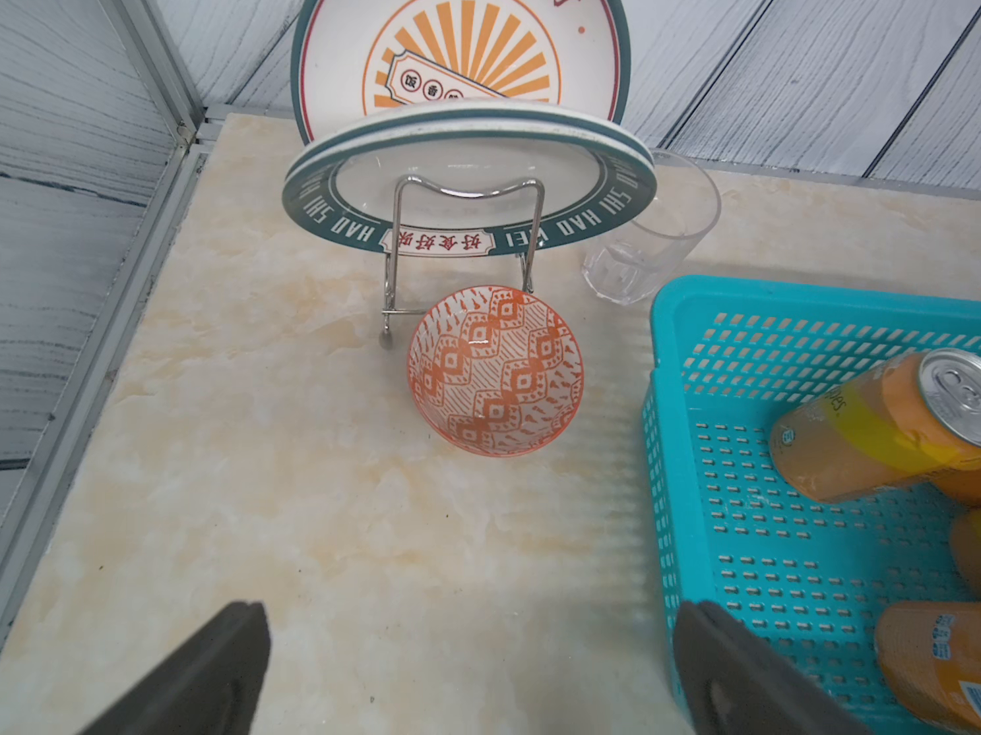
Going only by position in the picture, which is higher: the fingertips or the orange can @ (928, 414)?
the orange can @ (928, 414)

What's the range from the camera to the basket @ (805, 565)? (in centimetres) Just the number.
30.5

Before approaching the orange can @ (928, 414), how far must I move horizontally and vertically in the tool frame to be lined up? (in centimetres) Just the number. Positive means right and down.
(24.3, 3.7)

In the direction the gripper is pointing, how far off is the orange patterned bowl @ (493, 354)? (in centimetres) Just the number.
23.9

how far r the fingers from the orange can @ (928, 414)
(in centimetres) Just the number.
27.8

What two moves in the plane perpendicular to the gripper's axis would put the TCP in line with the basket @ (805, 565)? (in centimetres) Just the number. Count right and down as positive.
(23.9, 16.6)

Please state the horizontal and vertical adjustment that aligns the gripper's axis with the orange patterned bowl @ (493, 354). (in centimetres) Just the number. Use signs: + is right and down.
(2.7, 5.8)

